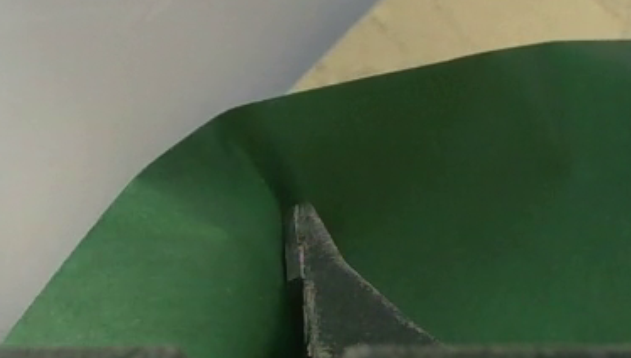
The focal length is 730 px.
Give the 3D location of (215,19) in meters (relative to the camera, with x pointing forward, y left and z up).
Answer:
(0.616, 0.086, 0.137)

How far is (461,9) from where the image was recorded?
1.926 feet

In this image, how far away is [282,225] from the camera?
0.420 ft

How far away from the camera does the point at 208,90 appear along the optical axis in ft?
2.130

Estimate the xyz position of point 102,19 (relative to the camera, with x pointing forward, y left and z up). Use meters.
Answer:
(0.564, 0.169, 0.126)

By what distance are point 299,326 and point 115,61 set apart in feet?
1.767

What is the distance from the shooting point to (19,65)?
54.6cm

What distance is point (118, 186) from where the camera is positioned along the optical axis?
0.649 metres

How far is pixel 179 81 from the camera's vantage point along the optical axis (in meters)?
0.629

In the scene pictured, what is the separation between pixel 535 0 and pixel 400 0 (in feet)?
0.398

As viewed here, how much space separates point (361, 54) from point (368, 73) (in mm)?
23

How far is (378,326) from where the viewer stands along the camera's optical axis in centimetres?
8.5

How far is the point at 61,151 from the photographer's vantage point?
1.976 feet

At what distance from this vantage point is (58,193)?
2.037ft

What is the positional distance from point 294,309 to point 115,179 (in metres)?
0.581

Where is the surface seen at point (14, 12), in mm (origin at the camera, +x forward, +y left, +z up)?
(524, 223, 123)

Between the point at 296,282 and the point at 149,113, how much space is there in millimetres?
552
